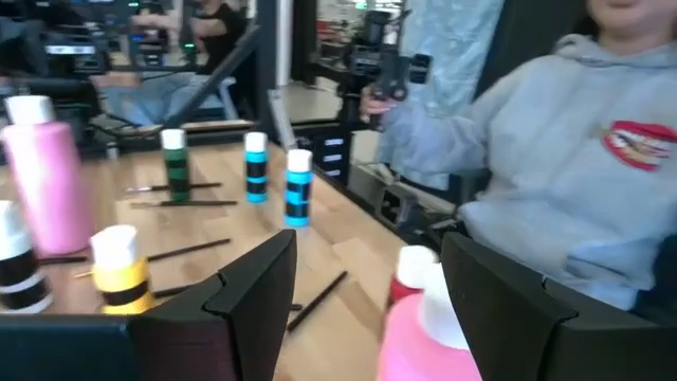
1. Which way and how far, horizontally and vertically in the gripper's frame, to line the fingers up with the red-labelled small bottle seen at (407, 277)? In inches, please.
right by 1.5in; down by 3.5in
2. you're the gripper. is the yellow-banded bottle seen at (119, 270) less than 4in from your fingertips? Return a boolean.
false
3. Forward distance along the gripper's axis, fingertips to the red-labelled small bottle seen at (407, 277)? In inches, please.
approx. 4.6in
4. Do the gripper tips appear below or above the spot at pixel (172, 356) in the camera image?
above
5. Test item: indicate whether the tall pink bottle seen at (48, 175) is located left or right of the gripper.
left
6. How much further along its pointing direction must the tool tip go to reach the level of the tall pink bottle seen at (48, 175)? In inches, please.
approx. 8.6in
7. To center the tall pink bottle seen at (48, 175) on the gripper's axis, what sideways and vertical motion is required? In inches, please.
left by 11.7in; down by 1.6in
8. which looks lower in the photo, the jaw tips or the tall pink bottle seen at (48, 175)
the jaw tips
